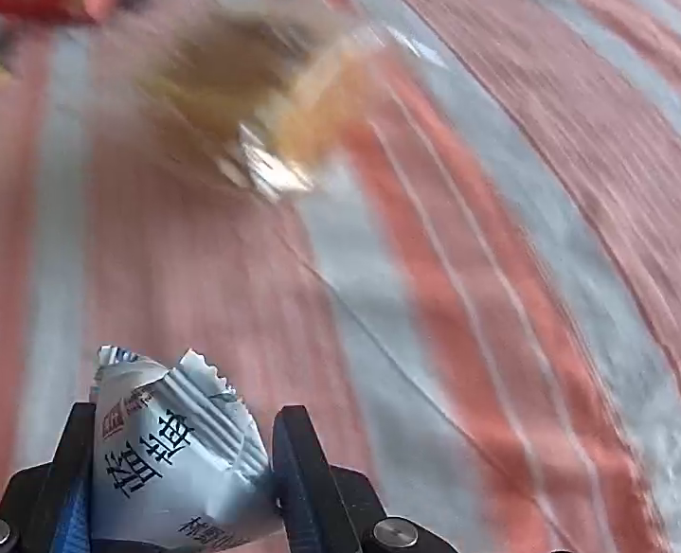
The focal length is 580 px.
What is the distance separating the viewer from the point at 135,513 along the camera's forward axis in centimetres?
8.8

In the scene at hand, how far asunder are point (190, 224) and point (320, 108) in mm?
66

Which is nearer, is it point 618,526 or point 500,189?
point 618,526

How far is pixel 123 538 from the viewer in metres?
0.088

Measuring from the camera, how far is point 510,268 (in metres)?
0.196

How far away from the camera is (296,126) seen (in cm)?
19.5

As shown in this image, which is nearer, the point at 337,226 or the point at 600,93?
the point at 337,226

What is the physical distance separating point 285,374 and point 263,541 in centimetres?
5.1

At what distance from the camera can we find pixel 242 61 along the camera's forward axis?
19.9 cm

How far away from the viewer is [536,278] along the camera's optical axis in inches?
7.57

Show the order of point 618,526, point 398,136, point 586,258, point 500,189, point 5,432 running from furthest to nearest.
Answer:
point 398,136 → point 500,189 → point 586,258 → point 5,432 → point 618,526

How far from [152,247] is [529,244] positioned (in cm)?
13.8

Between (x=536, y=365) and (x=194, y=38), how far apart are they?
171mm

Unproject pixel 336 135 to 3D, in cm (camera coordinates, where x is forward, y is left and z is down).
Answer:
(22.9, 0.0, -5.5)

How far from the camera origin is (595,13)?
30.2 cm

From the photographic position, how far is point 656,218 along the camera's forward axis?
0.206m

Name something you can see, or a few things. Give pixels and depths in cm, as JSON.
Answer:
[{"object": "small light-blue wrapped snack", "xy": [178, 464], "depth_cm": 9.2}, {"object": "striped cloth", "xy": [571, 213], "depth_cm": 20.9}]

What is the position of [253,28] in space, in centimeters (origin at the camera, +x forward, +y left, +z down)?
(20.9, 3.0, -9.5)
